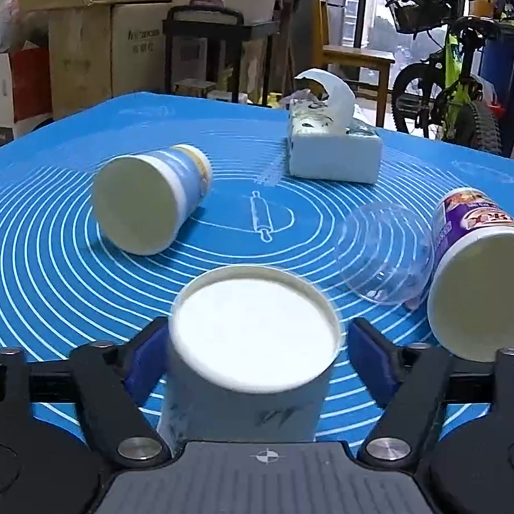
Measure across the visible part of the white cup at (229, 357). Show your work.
Physical span ≈ 4.3 cm
Edge pixels: (167, 351), (332, 368)
Span in pixels = √((332 - 167)² + (368 - 351)²) = 166 px
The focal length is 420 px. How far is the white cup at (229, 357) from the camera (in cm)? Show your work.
Distance = focal length · physical span / span in pixels = 420 · 4.3 / 166 = 10.9 cm
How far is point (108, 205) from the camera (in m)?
0.26
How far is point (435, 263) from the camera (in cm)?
22.1
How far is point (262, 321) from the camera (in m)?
0.12
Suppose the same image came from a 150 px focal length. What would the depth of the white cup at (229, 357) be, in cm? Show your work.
Distance = focal length · physical span / span in pixels = 150 · 4.3 / 166 = 3.9 cm
